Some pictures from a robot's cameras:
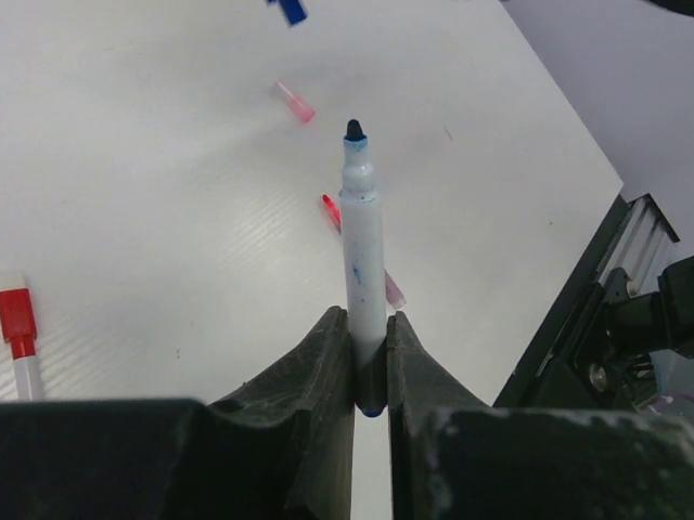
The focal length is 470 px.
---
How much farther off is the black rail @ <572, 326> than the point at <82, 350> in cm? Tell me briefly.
Around 23.1 centimeters deeper.
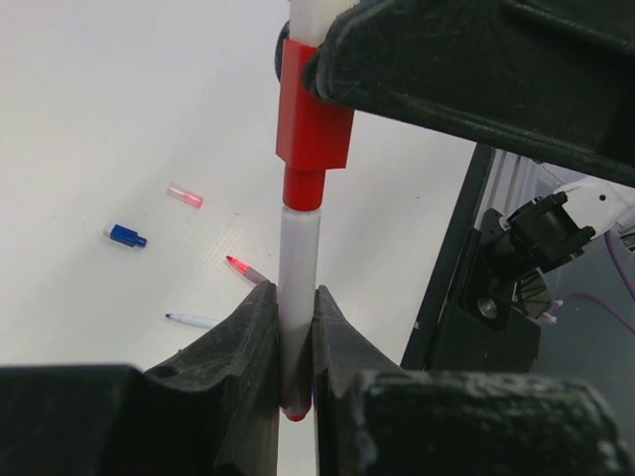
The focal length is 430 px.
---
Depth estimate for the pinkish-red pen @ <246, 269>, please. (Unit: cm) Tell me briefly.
Around 45.5 centimeters.
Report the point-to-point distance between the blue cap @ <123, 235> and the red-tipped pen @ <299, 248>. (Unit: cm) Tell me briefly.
About 36.7 centimeters apart.
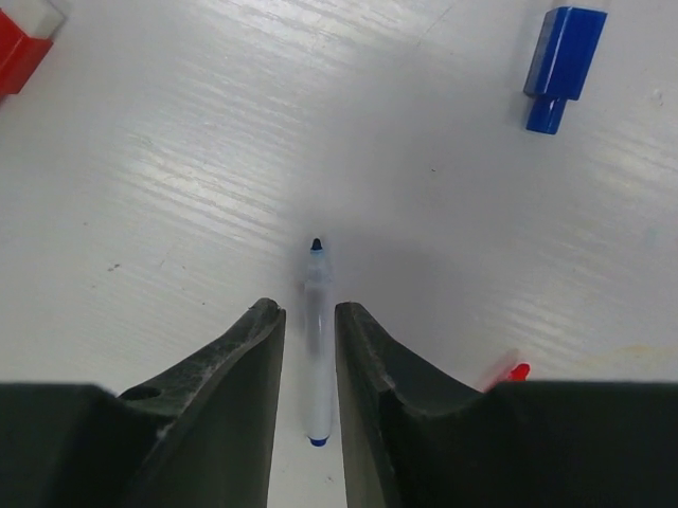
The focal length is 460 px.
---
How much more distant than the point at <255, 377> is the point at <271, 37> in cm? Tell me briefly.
Roughly 4.7 centimeters farther from the camera.
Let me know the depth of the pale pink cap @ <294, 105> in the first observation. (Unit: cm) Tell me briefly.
It's 38.6 centimeters away.
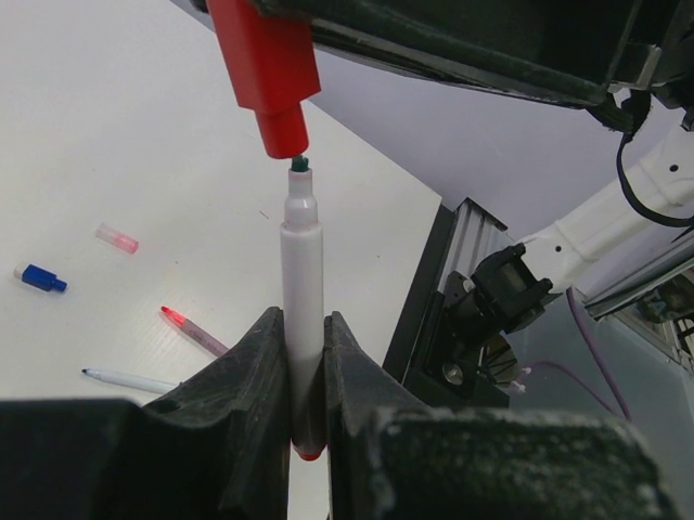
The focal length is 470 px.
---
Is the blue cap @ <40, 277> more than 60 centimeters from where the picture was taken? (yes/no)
No
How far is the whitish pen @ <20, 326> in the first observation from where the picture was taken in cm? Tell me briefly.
23.7 centimeters or so.
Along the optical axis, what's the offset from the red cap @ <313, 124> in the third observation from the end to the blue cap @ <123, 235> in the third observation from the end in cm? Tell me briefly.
That's about 33.1 centimeters.
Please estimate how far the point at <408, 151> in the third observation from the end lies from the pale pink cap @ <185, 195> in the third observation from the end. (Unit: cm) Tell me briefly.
Best guess: 35.5 centimeters.
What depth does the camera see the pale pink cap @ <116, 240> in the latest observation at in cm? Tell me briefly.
Roughly 44.9 centimeters from the viewpoint.
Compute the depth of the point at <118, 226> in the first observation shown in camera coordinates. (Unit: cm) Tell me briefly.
Its depth is about 28.7 centimeters.
